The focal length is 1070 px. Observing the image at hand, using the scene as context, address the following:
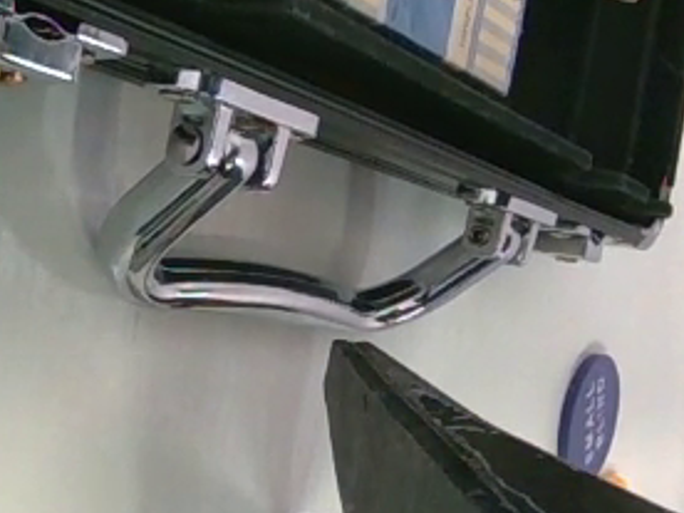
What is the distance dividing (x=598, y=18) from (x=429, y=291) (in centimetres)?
9.4

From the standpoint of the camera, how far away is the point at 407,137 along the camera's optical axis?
19.7 centimetres

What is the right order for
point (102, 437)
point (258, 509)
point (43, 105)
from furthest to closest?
point (258, 509) > point (102, 437) > point (43, 105)

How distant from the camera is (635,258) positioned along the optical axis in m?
0.433

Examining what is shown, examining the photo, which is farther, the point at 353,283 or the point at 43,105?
the point at 353,283

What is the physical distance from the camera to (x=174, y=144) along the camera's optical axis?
0.513 feet

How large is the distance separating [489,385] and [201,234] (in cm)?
15.3

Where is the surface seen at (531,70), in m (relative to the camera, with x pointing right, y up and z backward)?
(0.043, 0.044, -0.269)

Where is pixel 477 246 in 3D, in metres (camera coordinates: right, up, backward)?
(0.028, 0.002, -0.247)

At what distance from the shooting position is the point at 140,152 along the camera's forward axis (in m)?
0.188

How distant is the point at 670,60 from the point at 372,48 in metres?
0.184

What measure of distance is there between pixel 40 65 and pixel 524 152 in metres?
0.133

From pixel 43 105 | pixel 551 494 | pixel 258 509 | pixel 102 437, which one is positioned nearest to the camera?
pixel 551 494

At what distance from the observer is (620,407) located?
44.5 cm

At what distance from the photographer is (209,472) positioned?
8.67 inches

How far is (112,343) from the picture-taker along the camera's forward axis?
18.9 centimetres

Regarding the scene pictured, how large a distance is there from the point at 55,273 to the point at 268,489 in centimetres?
8.7

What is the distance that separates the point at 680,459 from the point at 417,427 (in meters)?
0.449

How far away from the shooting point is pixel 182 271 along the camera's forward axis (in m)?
0.191

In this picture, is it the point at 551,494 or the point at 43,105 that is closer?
the point at 551,494

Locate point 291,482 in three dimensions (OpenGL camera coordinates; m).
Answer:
(-0.012, -0.051, -0.247)

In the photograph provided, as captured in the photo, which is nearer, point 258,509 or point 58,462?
point 58,462

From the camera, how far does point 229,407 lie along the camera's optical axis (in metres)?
0.223
